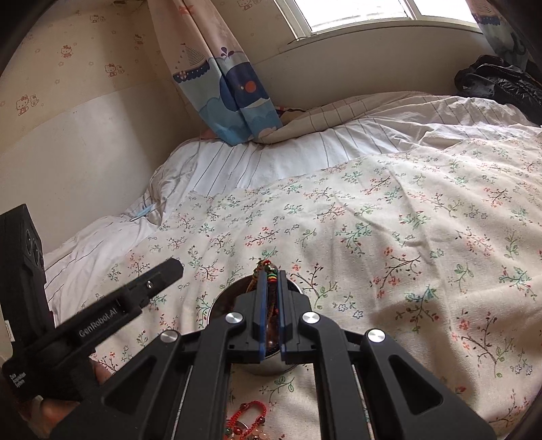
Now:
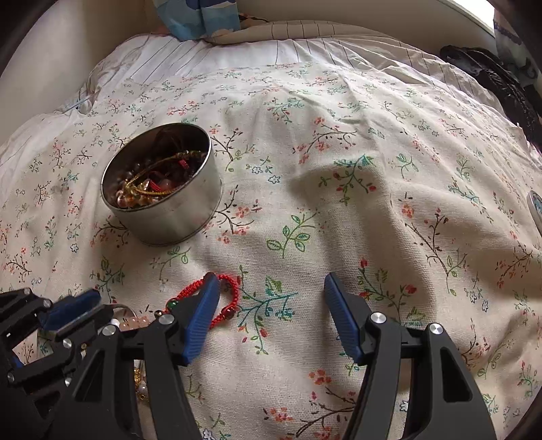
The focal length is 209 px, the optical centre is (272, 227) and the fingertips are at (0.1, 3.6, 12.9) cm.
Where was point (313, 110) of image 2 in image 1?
[381, 238]
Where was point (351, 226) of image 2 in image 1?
[421, 349]
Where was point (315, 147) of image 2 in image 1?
[388, 282]
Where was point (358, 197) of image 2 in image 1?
[426, 325]
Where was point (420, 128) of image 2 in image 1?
[470, 216]
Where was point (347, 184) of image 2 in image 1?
[417, 316]
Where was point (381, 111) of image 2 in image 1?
[436, 215]
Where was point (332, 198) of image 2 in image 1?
[407, 328]
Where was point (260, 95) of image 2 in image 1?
[329, 221]
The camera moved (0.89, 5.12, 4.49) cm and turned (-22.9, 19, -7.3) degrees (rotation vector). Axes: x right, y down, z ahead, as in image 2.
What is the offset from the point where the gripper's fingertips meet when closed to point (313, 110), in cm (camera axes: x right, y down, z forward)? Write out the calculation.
Match in image 1: (381, 238)
Lens distortion: too large to triangulate
Depth ≈ 18.6 cm
Right of the camera ≈ 4.2 cm
Down from the camera ≈ -11.9 cm
Offset = (right, down, depth) − fingertips = (4.2, -11.9, 18.6) − (0.1, 3.6, 12.9) = (4.1, -15.5, 5.7) cm
Would closing now pinch that exact spot? no
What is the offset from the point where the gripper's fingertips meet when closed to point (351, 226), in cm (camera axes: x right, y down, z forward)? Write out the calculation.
Match in image 1: (421, 349)
Lens distortion: too large to triangulate
Depth ≈ 12.5 cm
Right of the camera ≈ 5.0 cm
Down from the camera ≈ 0.0 cm
Offset = (right, down, depth) − fingertips = (5.0, 0.0, 12.5) − (0.1, 3.6, 12.9) = (4.9, -3.6, -0.4) cm
Would closing now pinch that exact spot? no
